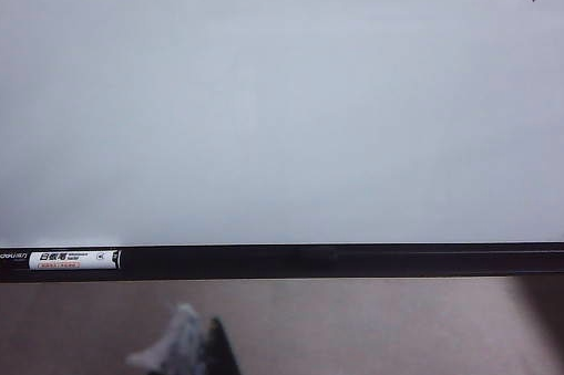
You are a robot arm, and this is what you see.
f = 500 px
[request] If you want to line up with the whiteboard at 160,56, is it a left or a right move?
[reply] Should be left.
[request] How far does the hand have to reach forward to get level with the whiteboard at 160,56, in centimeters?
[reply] I'd say 29.5 centimeters.
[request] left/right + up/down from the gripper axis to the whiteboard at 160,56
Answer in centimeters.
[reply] Move 6.1 centimeters to the left and 5.2 centimeters down.
